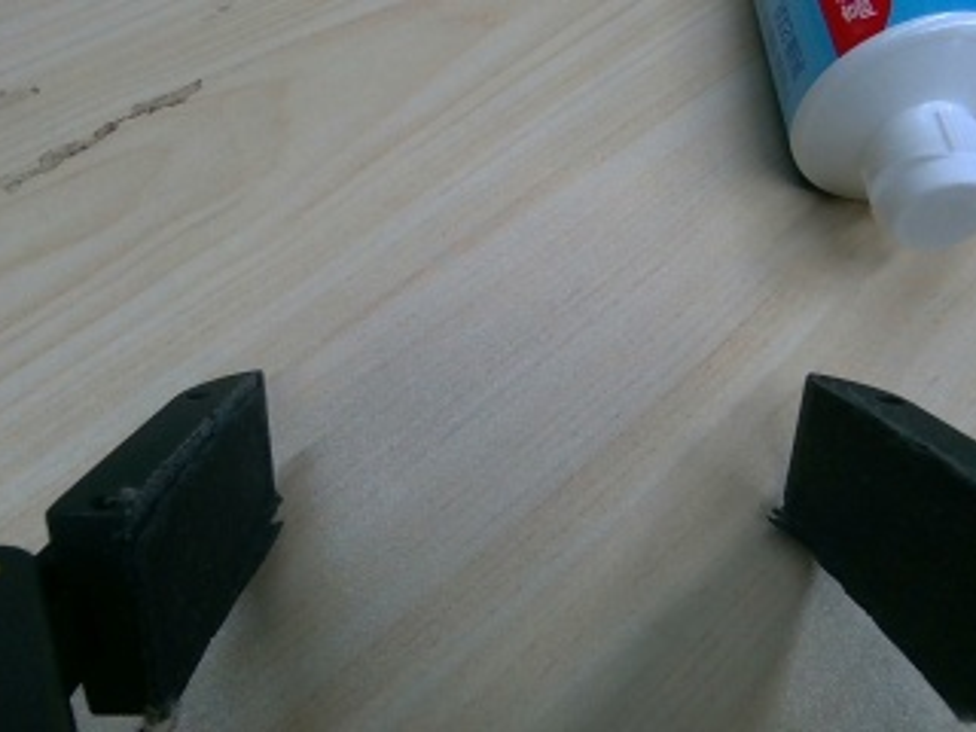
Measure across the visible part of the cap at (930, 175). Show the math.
Actual size ≈ 2.2 cm
Edge pixels: (902, 113), (959, 238)
Size in the image = √((959 − 902)² + (238 − 113)²) = 137 px
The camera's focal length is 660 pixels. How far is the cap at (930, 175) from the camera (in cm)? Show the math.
Depth = focal length × actual size ÷ size in the image = 660 × 2.2 ÷ 137 = 10.6 cm
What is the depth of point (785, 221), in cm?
13.1
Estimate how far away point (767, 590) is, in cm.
9.8
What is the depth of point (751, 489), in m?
0.105
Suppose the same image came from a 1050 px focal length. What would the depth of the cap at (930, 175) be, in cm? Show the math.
Depth = focal length × actual size ÷ size in the image = 1050 × 2.2 ÷ 137 = 16.9 cm
